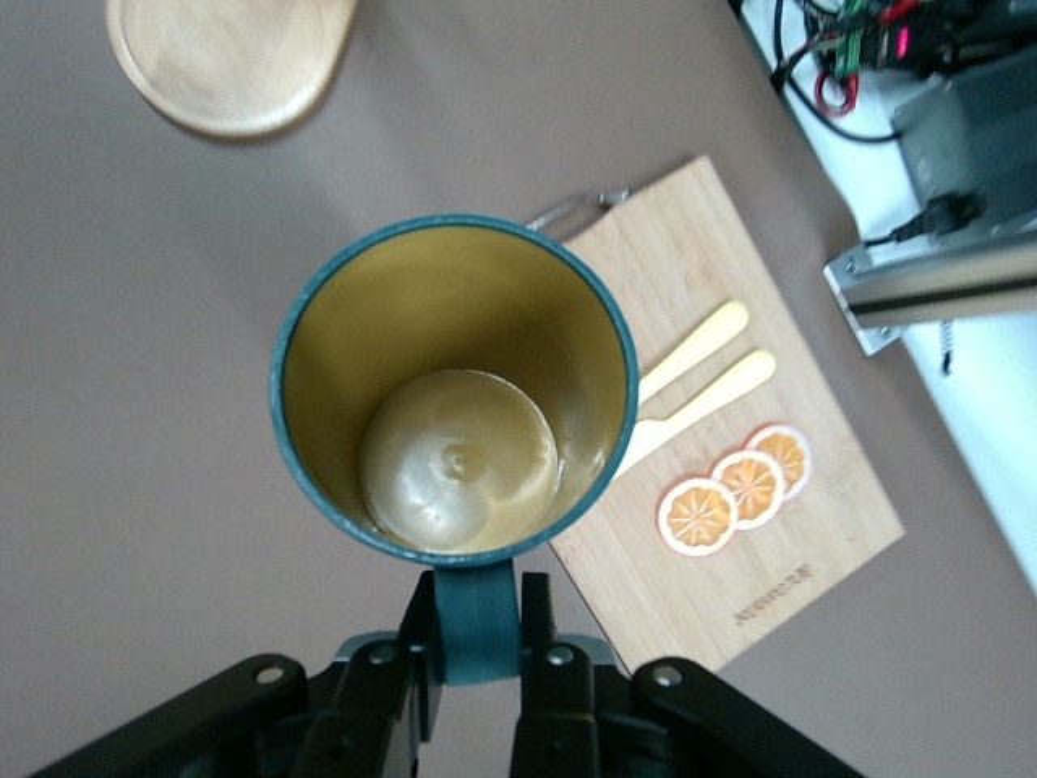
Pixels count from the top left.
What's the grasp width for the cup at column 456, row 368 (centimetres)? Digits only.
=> 8.2
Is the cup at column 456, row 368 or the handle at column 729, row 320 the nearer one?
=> cup
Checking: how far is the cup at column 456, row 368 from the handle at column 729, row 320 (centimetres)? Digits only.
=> 28.6
